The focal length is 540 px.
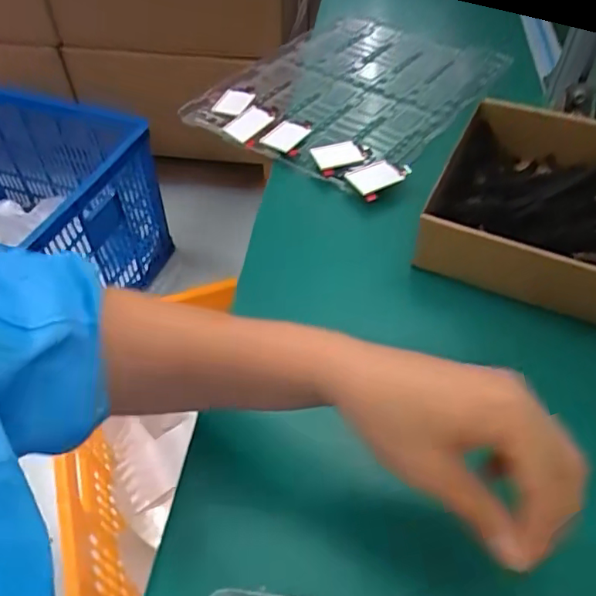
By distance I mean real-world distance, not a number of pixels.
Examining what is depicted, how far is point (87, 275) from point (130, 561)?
63.4 cm

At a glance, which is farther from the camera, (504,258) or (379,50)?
(379,50)

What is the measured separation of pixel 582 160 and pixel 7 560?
20.93 inches

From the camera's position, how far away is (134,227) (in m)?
1.288

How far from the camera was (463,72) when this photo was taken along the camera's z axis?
598 mm

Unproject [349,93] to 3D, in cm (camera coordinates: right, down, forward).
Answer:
(5.6, -22.4, 58.7)

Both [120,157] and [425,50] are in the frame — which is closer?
[425,50]

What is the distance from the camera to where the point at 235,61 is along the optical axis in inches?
43.35

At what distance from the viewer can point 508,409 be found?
0.222 metres

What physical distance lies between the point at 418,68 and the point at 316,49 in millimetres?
122

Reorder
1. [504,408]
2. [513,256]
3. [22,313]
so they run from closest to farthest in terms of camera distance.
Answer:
[504,408] < [22,313] < [513,256]

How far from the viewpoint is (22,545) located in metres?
0.245

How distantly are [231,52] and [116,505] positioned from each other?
84.3 centimetres

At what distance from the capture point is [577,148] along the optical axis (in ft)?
1.636

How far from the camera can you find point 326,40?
0.665 meters

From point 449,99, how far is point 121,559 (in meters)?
0.758

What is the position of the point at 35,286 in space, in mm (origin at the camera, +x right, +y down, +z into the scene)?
(-141, -6, 289)

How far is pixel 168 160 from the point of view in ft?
4.917

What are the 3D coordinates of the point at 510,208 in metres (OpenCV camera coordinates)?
(0.176, -0.074, 0.444)

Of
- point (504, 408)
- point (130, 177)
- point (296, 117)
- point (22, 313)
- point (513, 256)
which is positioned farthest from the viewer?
point (130, 177)

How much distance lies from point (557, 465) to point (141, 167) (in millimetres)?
1103

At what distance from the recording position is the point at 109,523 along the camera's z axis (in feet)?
2.571
